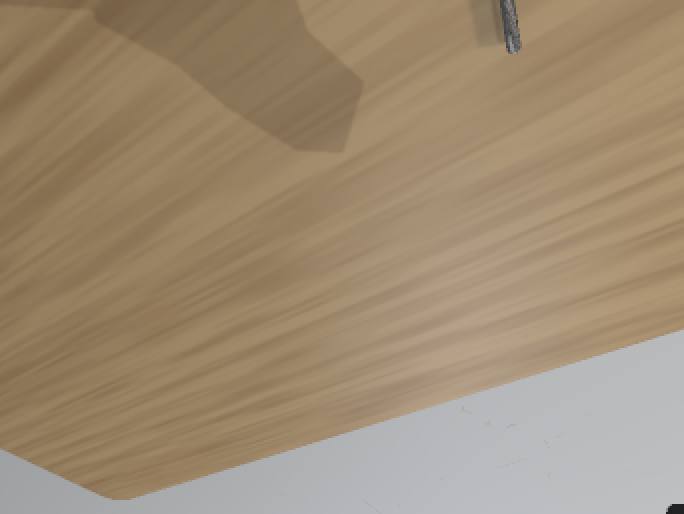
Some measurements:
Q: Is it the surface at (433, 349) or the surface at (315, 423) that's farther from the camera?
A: Probably the surface at (315, 423).
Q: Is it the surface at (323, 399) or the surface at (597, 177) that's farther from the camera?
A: Probably the surface at (323, 399).
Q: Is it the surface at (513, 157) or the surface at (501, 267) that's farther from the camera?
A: Probably the surface at (501, 267).
